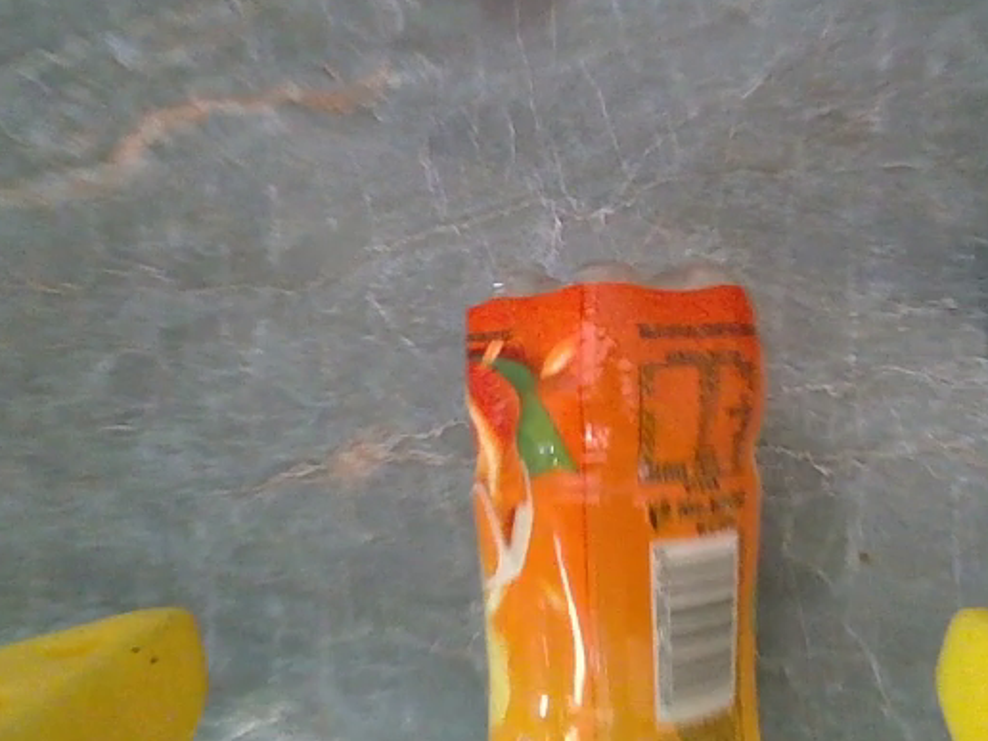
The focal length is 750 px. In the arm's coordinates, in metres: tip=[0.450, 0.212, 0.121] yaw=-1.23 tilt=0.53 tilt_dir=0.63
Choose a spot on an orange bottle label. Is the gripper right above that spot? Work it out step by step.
Orange bottle label: at (619, 542)
Going straight down, the gripper lands at: (607, 575)
Offset right in the picture: about 0.002 m
Offset up in the picture: about 0.006 m
Picture right, in the arm's axes = (cos(yaw), sin(yaw)) = (cos(-1.23), sin(-1.23)) = (0.334, -0.942)
Picture up, in the arm's axes = (-sin(yaw), cos(yaw)) = (0.942, 0.334)
Move = offset right * picture right + offset up * picture up = 0.002 * (0.334, -0.942) + 0.006 * (0.942, 0.334) = (0.006, 0.000) m
New position = tip + move = (0.450, 0.212) + (0.006, 0.000) = (0.456, 0.212) m
Distance to move = sqrt(0.006^2 + 0.000^2) = 0.006 m
Lined up (within 0.02 m)? 0.006 < 0.02, so yes
